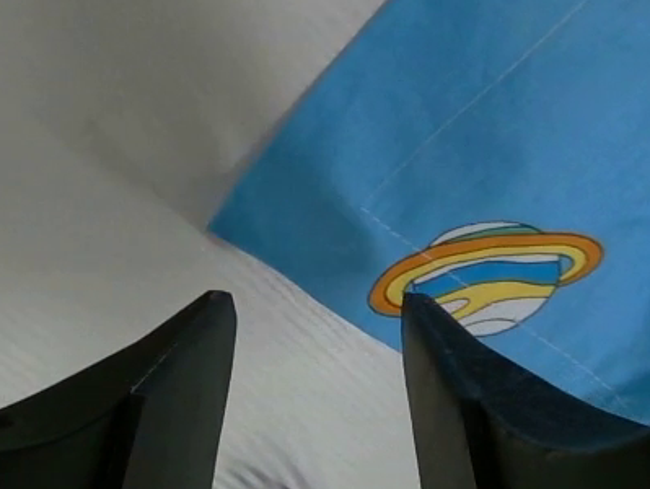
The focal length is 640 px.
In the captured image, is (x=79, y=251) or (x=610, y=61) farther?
(x=79, y=251)

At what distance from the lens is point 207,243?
0.161 meters

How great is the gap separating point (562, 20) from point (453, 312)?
80mm

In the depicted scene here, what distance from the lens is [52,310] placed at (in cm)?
17.1

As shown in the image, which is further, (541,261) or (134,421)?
(541,261)

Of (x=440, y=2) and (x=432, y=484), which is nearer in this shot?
(x=432, y=484)

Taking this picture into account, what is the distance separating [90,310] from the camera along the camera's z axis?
0.171 meters

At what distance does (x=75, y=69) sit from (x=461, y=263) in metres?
0.103

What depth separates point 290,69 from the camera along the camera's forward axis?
13.7 centimetres

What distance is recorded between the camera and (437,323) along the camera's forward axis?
11.7 cm

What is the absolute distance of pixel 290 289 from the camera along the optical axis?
16.9cm

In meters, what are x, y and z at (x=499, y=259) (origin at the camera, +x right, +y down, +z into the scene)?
(0.046, 0.004, 0.166)

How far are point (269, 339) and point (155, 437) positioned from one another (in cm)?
9.0

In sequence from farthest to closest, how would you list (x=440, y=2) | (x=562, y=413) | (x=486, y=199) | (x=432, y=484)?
(x=486, y=199) > (x=440, y=2) > (x=432, y=484) > (x=562, y=413)

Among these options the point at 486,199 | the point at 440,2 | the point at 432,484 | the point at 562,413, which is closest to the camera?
the point at 562,413

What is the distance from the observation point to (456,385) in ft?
0.291

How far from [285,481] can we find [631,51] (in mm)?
164

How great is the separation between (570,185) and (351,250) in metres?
0.057

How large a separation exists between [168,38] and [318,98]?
3.4cm

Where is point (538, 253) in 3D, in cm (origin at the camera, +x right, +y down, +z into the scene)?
(5.6, 0.2, 16.5)

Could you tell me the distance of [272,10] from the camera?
0.426 ft

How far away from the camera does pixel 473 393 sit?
8.5cm

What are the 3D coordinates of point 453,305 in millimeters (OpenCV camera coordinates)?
(35, 17, 173)
